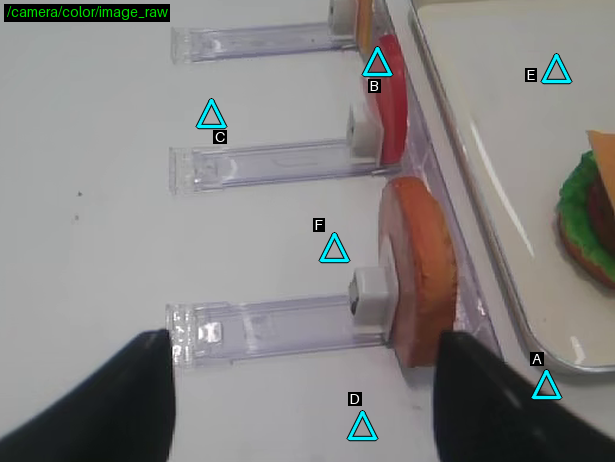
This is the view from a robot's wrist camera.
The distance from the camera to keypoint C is 44.0 centimeters.
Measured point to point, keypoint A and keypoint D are 10.5 centimeters apart.
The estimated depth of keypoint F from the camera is 37.3 centimeters.
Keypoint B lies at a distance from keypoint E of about 17.9 centimeters.
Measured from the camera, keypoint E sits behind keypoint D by 15.6 centimeters.
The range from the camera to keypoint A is 32.5 centimeters.
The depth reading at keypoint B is 37.5 centimeters.
